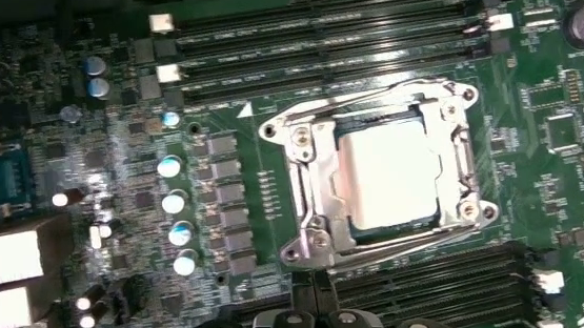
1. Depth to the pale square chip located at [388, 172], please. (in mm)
181 millimetres
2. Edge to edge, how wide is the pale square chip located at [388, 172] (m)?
0.045 metres
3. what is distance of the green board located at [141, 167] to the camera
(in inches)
7.0 inches
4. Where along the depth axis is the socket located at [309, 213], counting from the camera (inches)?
7.1 inches
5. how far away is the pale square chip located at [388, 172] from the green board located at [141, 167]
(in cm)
10.6 centimetres
